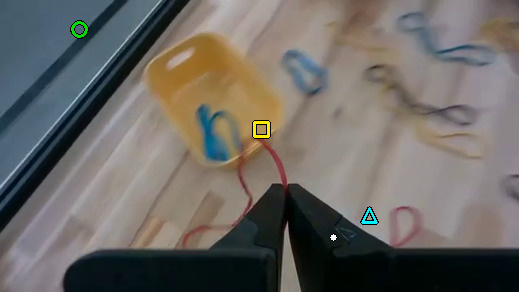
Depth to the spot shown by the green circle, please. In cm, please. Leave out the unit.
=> 149.3
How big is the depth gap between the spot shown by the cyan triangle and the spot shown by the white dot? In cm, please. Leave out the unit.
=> 23.0
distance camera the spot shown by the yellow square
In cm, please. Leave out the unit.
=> 32.4
